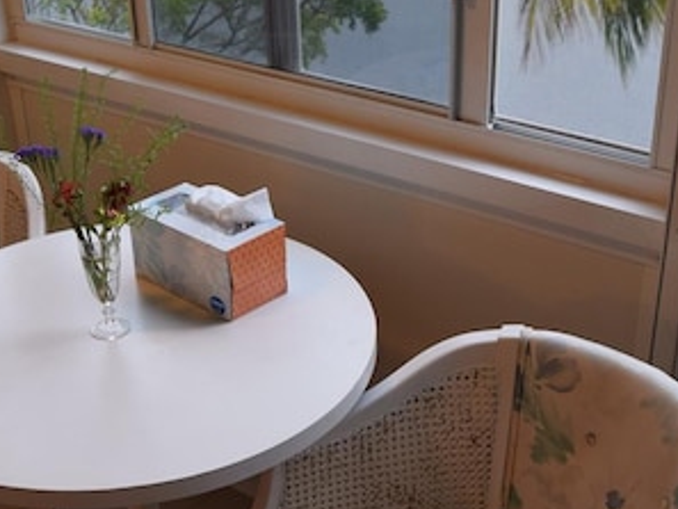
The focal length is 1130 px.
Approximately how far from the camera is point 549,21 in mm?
1781

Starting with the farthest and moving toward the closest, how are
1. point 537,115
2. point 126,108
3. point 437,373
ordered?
point 126,108 > point 537,115 > point 437,373

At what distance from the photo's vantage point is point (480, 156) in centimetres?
189

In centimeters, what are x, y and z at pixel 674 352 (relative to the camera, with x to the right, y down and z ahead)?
(50, 15, 167)

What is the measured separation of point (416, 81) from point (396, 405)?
26.7 inches

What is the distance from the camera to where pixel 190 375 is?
5.08ft

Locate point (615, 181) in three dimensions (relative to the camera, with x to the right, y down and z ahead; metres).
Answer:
(0.43, -0.11, 1.74)

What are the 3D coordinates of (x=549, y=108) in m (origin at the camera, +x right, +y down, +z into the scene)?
(0.34, -0.23, 1.83)

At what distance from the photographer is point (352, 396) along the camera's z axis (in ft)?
4.91

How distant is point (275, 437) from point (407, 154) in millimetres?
664

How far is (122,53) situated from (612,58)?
113 cm

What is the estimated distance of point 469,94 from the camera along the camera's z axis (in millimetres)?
1894

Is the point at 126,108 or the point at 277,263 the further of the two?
the point at 126,108

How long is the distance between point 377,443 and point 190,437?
0.27m

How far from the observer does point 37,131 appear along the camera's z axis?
103 inches

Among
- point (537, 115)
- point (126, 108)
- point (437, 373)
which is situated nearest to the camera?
point (437, 373)

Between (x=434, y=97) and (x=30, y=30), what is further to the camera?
(x=30, y=30)

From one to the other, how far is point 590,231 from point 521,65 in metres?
0.31

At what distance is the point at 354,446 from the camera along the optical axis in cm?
153

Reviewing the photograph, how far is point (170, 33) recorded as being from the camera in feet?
7.76

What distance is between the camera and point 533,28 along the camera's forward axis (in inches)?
71.0

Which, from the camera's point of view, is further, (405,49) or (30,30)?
(30,30)

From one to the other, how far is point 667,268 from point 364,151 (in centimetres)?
58
